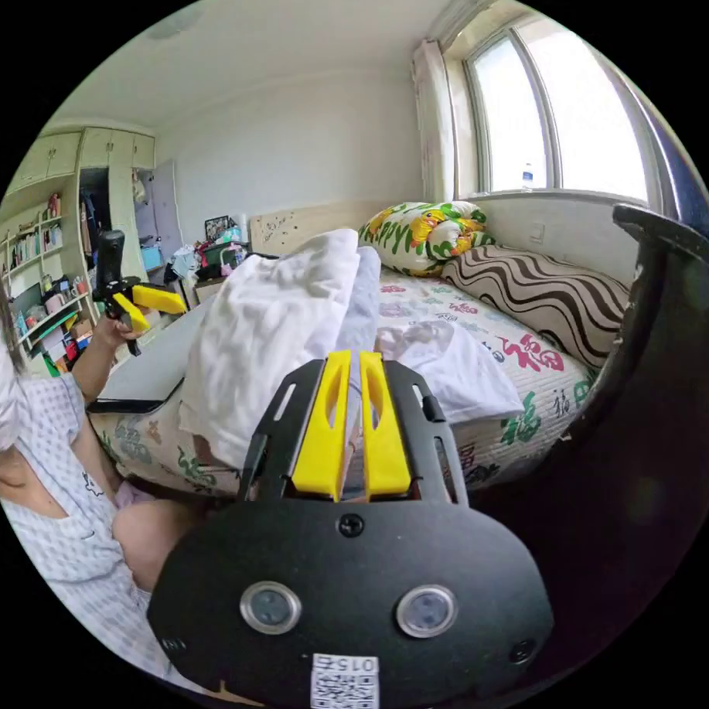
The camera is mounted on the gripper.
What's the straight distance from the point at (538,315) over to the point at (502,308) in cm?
16.3 centimetres.
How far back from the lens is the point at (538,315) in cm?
59.1 centimetres.
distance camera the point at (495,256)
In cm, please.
85.7 centimetres.
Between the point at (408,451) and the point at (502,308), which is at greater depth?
The point at (502,308).
